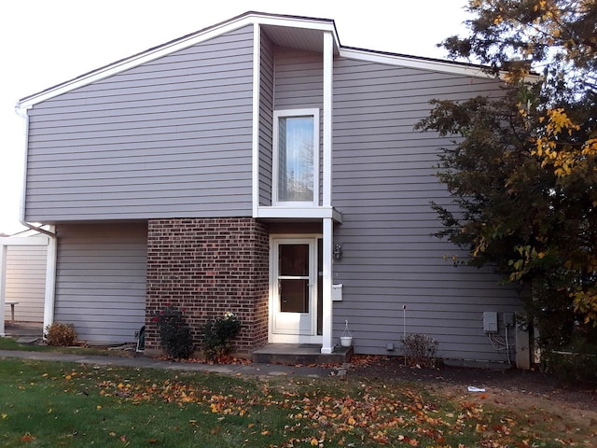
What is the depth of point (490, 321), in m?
9.203
